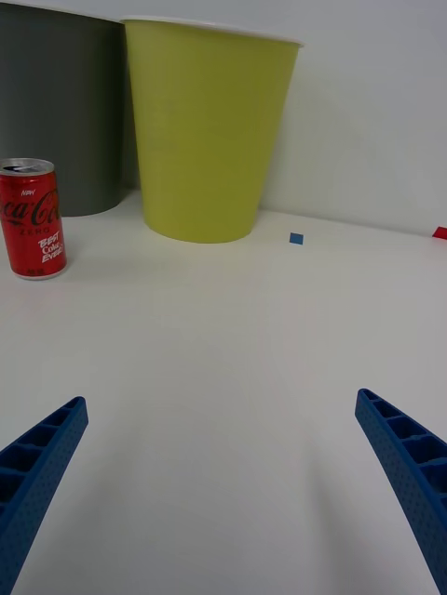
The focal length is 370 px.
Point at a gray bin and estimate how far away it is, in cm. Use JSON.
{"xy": [60, 112], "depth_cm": 42.0}
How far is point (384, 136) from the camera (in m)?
0.526
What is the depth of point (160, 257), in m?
0.424
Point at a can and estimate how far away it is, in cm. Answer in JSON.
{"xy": [31, 231], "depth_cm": 32.6}
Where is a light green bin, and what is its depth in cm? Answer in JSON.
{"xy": [209, 130], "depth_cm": 39.0}
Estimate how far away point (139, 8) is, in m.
0.498
